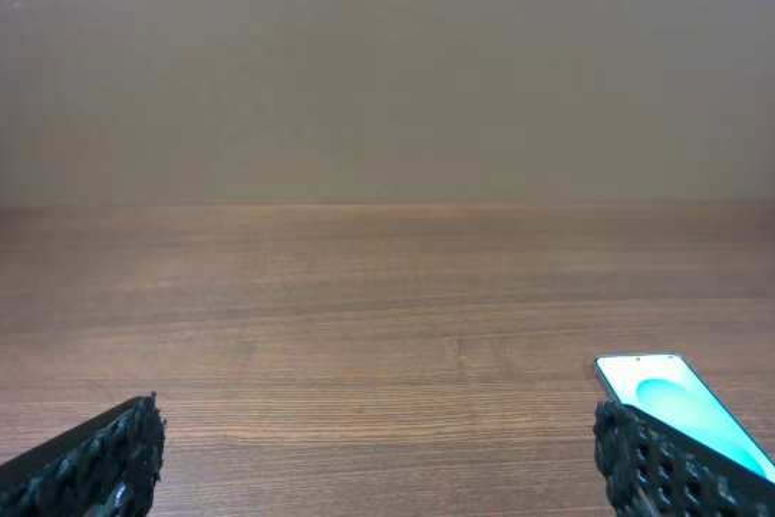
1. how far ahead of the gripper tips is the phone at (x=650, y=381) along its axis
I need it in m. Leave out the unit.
0.19
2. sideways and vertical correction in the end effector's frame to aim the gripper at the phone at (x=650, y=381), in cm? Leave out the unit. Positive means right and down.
[19, 16]
